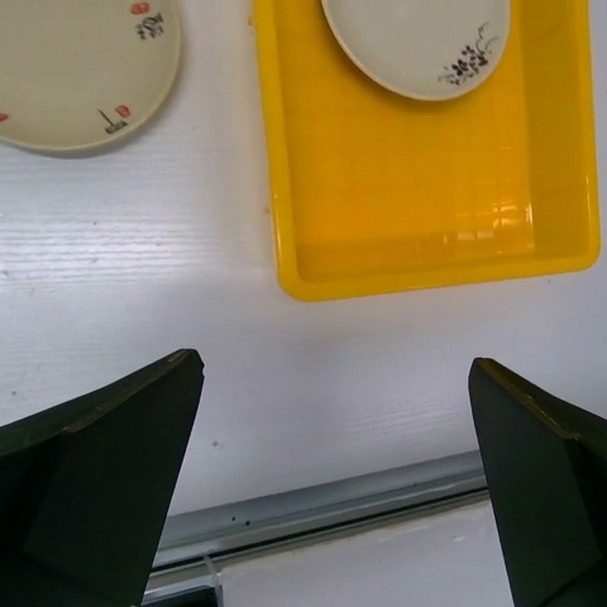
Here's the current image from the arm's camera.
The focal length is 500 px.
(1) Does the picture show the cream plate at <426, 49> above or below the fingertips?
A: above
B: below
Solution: A
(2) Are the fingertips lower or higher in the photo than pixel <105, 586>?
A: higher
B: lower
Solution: A
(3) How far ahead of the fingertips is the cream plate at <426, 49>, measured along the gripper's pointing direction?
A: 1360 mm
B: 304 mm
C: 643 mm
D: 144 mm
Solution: B
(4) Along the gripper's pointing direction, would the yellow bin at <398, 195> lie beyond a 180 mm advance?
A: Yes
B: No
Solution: A
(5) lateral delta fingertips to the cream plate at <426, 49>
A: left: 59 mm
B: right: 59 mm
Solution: B
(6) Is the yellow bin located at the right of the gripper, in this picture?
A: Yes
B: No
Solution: A
